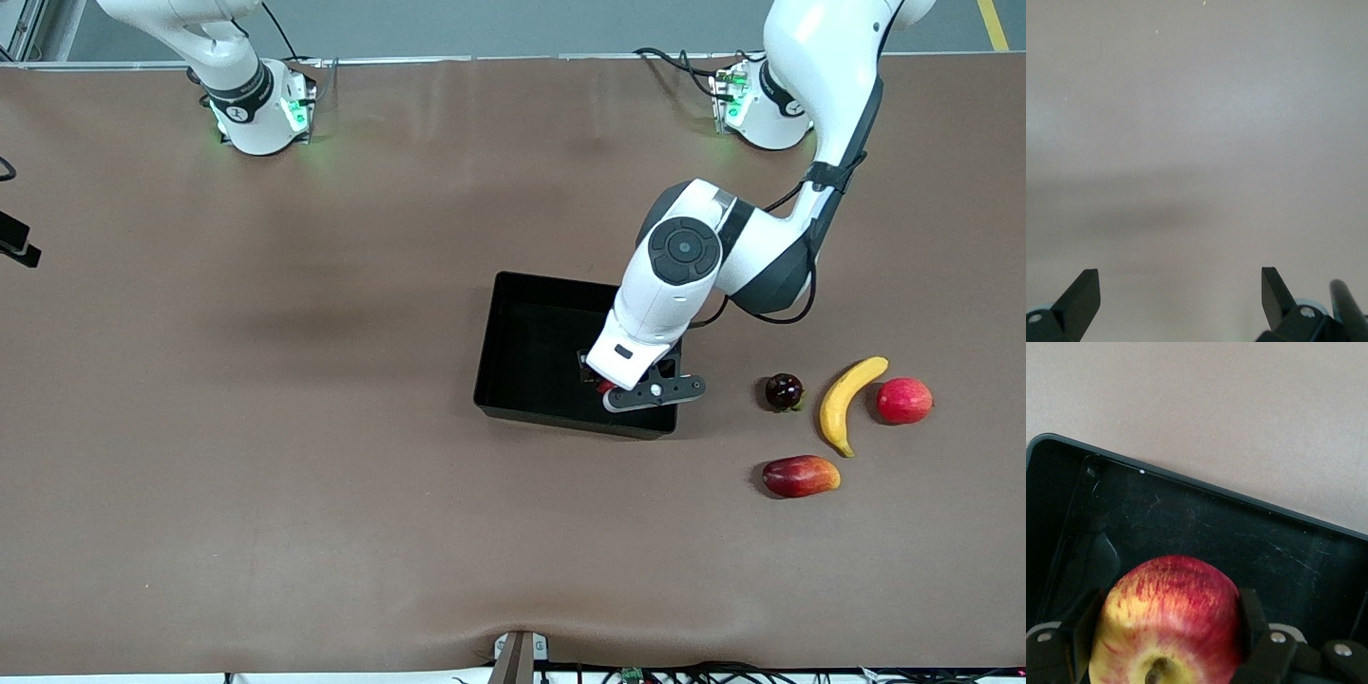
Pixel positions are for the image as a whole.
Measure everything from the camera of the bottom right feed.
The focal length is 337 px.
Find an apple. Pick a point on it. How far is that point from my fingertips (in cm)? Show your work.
Where the fingertips would meet: at (1170, 615), depth: about 16.4 cm
Apple: at (1165, 626), depth: about 12.8 cm
Forward = object depth - fingertip depth = 12.8 - 16.4 = -3.6 cm
Right of the fingertips: about 0.1 cm
Down from the fingertips: about -1.0 cm
Straight-line distance = sqrt(forward^2 + right^2 + down^2) = sqrt((-3.6)^2 + 0.1^2 + (-1.0)^2) = 3.7 cm
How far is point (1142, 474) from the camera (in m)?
0.307
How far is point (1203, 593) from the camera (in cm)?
13.7
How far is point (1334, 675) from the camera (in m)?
0.101
